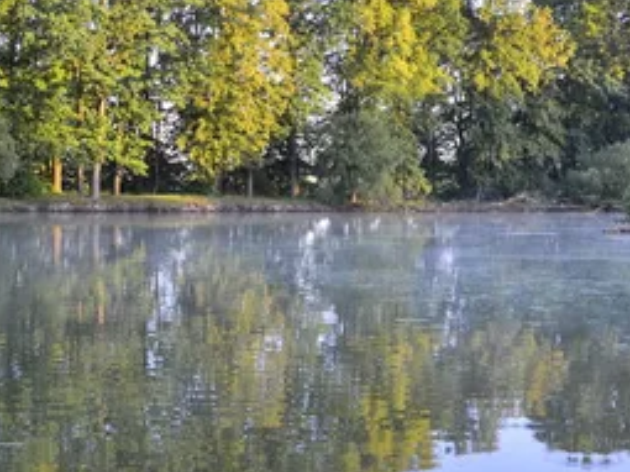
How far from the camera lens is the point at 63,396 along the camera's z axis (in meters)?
8.24

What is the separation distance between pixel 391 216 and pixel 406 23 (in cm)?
1093

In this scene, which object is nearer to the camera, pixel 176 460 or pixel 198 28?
pixel 176 460

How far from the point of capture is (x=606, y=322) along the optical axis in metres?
12.9

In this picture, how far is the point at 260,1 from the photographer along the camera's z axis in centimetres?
5108

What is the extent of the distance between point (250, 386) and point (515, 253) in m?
16.2

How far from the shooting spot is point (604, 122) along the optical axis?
6375 cm

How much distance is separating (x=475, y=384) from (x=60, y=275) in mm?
9481

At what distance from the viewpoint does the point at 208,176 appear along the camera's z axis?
5341 centimetres

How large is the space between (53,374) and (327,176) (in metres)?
43.5

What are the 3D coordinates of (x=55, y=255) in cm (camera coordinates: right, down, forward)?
(-426, 32, 2155)

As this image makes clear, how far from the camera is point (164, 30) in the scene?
156 feet

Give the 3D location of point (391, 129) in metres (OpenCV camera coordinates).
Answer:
(3.08, -4.28, 53.21)

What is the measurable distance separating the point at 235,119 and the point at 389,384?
41.5 metres

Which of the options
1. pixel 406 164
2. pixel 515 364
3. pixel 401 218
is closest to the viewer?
pixel 515 364

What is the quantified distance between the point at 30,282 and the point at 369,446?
1000 cm

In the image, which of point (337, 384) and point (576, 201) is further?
point (576, 201)

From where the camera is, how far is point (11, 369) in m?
9.26

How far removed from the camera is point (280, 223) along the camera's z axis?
126 ft

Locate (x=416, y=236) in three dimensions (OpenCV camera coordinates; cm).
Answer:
(239, 0, 3133)

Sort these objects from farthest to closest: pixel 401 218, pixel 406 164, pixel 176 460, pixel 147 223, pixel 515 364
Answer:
pixel 406 164
pixel 401 218
pixel 147 223
pixel 515 364
pixel 176 460

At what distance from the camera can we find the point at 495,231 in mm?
34859

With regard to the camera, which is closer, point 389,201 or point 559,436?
point 559,436
